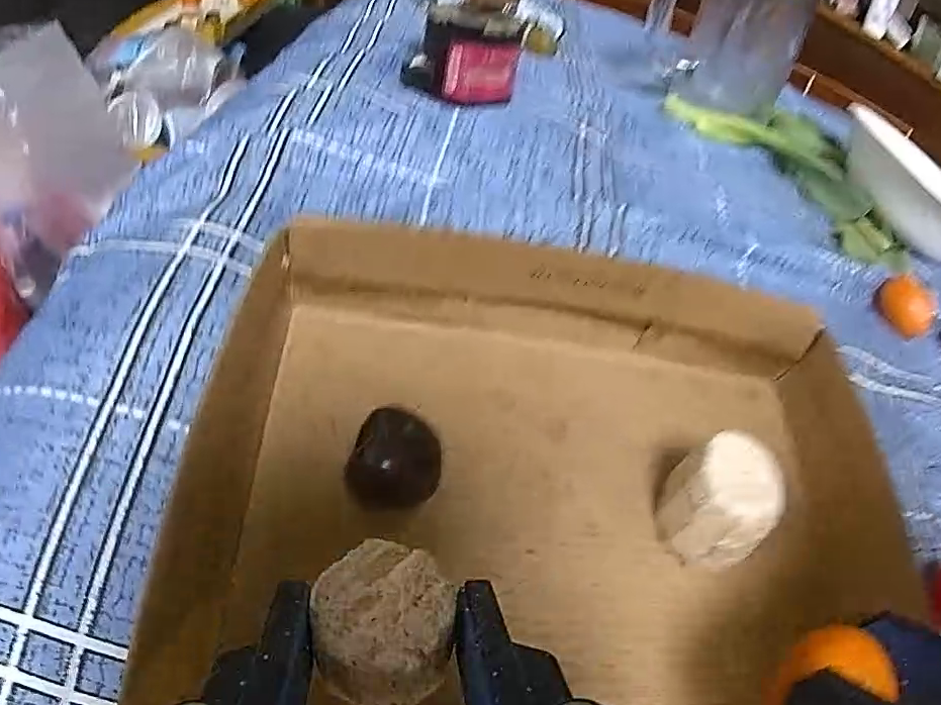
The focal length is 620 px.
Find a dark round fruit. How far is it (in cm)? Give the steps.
Location: (391, 455)
Endpoints: (379, 511), (413, 411)
Span in pixels = √((413 - 379)² + (511 - 411)²) = 106 px
True span ≈ 2.8 cm
Distance from the camera = focal length · true span / span in pixels = 620 · 2.8 / 106 = 16.4 cm
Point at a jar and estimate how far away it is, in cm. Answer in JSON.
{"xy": [474, 51], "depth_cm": 28.9}
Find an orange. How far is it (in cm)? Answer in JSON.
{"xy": [851, 652], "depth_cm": 10.0}
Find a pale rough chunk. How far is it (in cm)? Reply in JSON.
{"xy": [720, 501], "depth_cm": 14.8}
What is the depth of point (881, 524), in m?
0.15
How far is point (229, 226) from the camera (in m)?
0.22
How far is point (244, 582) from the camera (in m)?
0.16
